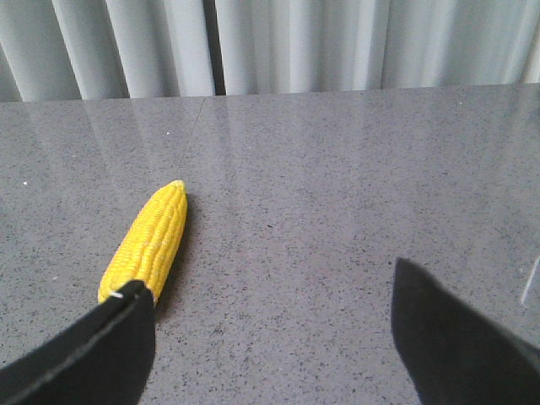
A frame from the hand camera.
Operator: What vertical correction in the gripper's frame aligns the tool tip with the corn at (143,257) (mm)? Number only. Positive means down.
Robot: 99
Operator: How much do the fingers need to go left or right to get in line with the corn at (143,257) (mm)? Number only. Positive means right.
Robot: -106
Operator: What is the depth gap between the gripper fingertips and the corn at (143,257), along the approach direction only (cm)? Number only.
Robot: 20.3
